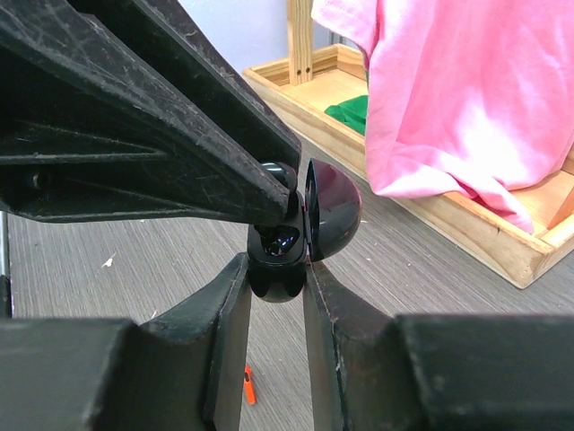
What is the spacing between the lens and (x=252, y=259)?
11.8 centimetres

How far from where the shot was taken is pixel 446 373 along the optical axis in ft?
0.101

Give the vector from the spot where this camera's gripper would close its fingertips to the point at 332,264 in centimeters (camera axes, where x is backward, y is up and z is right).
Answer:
(-23.0, -3.0, 5.6)

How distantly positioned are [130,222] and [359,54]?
0.541 meters

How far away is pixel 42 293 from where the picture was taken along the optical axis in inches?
14.56

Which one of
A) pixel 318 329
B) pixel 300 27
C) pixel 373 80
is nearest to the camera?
pixel 318 329

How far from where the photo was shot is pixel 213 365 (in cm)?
7.0

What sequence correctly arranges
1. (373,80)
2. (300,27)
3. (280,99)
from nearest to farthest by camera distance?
1. (373,80)
2. (280,99)
3. (300,27)

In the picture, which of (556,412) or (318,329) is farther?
(318,329)

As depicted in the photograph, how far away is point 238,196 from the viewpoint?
9.8 cm

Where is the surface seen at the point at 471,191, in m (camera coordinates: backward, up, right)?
(-0.388, 0.031, 0.210)

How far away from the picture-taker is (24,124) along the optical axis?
3.45 inches

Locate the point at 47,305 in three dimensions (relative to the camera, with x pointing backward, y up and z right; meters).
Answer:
(-0.358, -0.088, -0.241)

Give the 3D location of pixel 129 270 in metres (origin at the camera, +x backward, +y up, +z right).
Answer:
(-0.387, -0.056, -0.168)

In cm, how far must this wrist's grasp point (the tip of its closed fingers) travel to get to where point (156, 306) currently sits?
24.7

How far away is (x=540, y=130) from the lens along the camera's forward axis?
15.90 inches

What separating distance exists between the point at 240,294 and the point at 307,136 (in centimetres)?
48.1

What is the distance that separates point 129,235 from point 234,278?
35.7 cm

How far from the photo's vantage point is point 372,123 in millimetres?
320

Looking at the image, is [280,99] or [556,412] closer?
[556,412]

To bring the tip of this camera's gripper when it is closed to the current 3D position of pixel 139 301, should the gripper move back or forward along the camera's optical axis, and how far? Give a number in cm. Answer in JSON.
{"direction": "forward", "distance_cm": 20.7}

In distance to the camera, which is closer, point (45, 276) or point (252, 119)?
point (252, 119)

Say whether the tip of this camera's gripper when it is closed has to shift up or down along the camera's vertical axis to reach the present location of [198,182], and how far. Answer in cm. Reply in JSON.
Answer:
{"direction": "up", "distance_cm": 2.8}

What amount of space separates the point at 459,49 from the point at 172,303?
392 mm

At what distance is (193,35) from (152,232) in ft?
1.207

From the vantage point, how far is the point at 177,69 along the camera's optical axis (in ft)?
0.309
